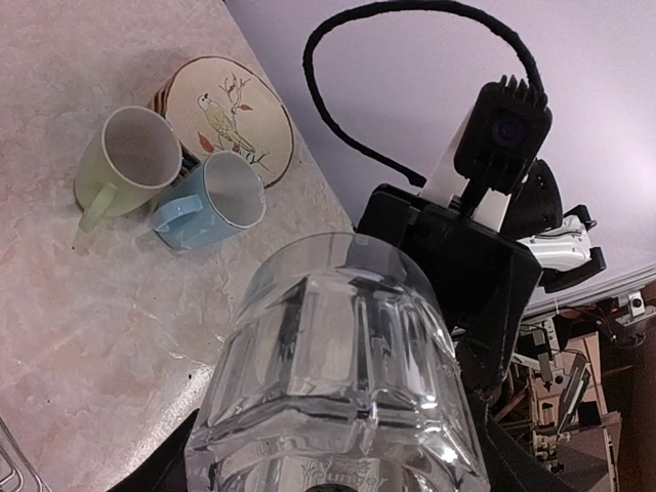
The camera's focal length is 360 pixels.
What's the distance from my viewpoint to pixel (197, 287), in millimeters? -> 400 mm
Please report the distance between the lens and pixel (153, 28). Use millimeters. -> 435 mm
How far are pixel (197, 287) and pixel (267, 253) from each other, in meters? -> 0.143 m
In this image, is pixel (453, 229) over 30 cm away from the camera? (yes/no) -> no
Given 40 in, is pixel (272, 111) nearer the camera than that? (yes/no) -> yes
